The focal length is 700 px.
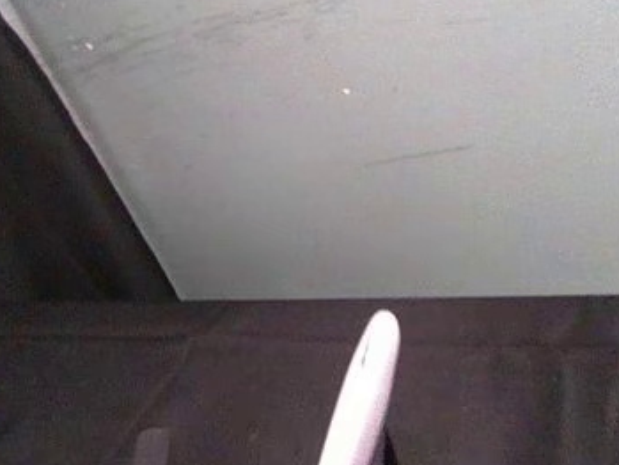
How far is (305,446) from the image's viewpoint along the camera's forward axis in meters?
0.401

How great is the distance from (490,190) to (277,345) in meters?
0.373

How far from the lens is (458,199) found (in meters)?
0.783

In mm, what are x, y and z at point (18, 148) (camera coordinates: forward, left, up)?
(921, 401, 116)

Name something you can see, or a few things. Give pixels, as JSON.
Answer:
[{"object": "spoon", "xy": [353, 433]}]

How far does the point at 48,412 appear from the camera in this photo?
0.520 metres

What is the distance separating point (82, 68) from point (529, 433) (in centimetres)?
75.0

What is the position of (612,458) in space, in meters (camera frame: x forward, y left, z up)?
(0.328, -0.132, -0.099)

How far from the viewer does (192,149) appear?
0.901 m

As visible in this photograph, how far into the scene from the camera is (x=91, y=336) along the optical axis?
590 millimetres

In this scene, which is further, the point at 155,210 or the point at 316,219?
the point at 155,210

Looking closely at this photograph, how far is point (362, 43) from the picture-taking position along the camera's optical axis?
2.342 feet

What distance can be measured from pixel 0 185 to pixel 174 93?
29.0 cm

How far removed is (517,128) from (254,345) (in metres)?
0.371

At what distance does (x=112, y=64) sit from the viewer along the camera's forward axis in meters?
0.870

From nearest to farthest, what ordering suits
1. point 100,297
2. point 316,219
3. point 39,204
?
point 316,219 < point 39,204 < point 100,297

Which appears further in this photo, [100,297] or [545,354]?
[100,297]

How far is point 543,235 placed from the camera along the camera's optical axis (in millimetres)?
768
